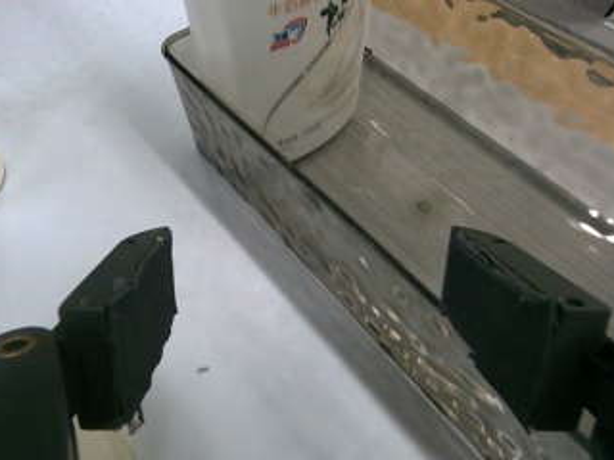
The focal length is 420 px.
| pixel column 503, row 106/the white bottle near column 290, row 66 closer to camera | white bottle near column 290, row 66 |
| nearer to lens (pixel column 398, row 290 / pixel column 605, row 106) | pixel column 398, row 290 |
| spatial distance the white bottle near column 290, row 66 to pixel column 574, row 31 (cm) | 149.8 |
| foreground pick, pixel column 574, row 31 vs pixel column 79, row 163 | pixel column 79, row 163 |
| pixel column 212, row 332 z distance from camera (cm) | 20.9 |
